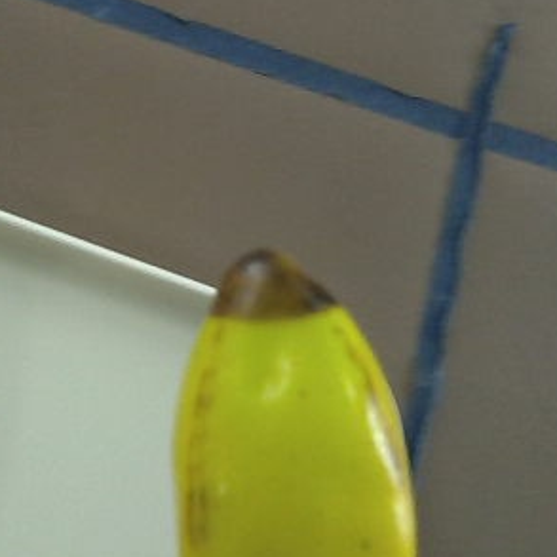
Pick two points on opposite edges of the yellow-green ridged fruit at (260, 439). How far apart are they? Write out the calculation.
Actual size ≈ 3.6 cm
Opposite edges: (175, 439), (402, 439)
Size in pixels = 402 − 175 = 227 px
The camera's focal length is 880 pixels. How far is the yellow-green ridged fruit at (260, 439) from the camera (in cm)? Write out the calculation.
Depth = focal length × actual size / size in pixels = 880 × 3.6 / 227 = 14.0 cm
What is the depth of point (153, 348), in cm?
26.2
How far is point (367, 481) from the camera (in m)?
0.130
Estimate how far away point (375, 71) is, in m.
0.286
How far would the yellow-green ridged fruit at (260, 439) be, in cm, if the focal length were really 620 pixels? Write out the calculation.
Depth = focal length × actual size / size in pixels = 620 × 3.6 / 227 = 9.8 cm
